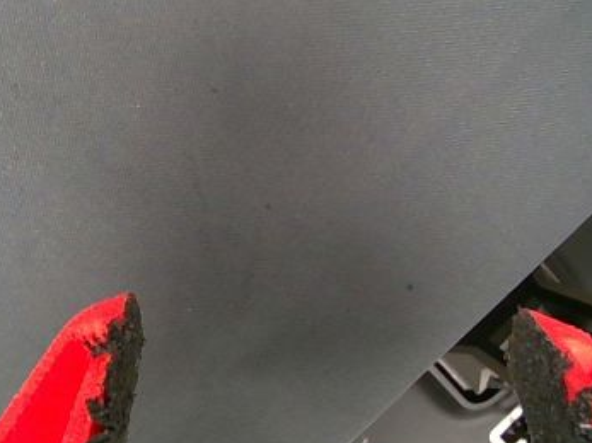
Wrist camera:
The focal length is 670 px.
Estimate the distance between the camera and the point at (x=495, y=254).
A. 12 centimeters
B. 22 centimeters
B. 22 centimeters
Tell me the distance between the point at (x=58, y=319) and the point at (x=458, y=387).
A. 174 centimeters
B. 17 centimeters
C. 80 centimeters
D. 36 centimeters
C. 80 centimeters
Range to the point at (x=137, y=155)?
A. 11 centimeters
B. 18 centimeters
C. 31 centimeters
B. 18 centimeters
What distance is the point at (x=58, y=319) from the camera at?
A. 19 centimeters
B. 31 centimeters
A. 19 centimeters
From where this photo was taken, how far away is the point at (x=121, y=210)?
A. 10 centimeters
B. 33 centimeters
C. 59 centimeters
D. 18 centimeters
D. 18 centimeters
distance the point at (x=495, y=254) and the point at (x=121, y=210)
A. 52 centimeters
B. 25 centimeters
C. 12 centimeters
C. 12 centimeters
i need the depth for the point at (x=458, y=387)
A. 414 centimeters
B. 91 centimeters
C. 194 centimeters
B. 91 centimeters
What's the as-the-crow-flies distance from the point at (x=190, y=307) to the point at (x=137, y=155)?
A. 3 centimeters
B. 7 centimeters
C. 5 centimeters
D. 10 centimeters
C. 5 centimeters
